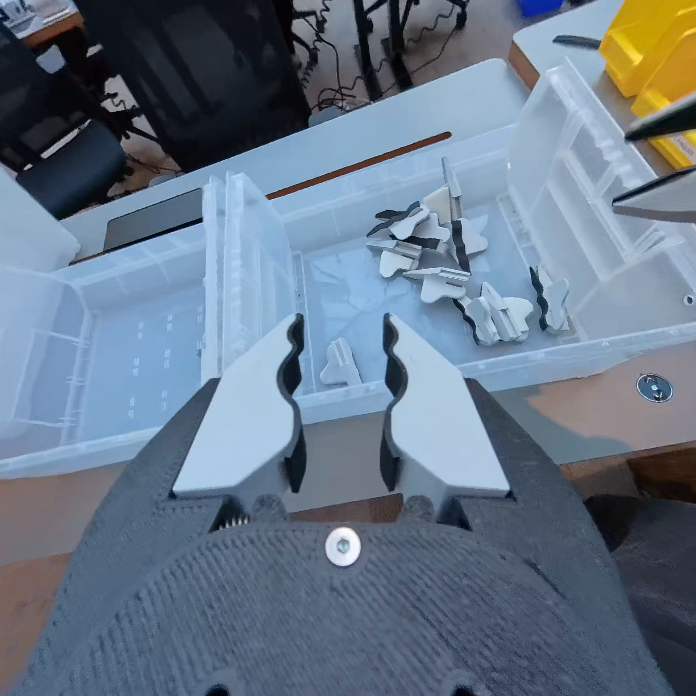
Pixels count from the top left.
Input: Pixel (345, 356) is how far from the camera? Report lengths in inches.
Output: 16.3 in, roughly.
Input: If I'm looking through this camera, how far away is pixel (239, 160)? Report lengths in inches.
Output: I'd say 26.3 in.
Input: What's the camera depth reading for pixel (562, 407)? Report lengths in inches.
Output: Depth: 14.3 in.
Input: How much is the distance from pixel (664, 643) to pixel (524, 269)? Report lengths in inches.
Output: Roughly 16.6 in.
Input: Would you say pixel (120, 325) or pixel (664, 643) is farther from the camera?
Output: That's pixel (120, 325).
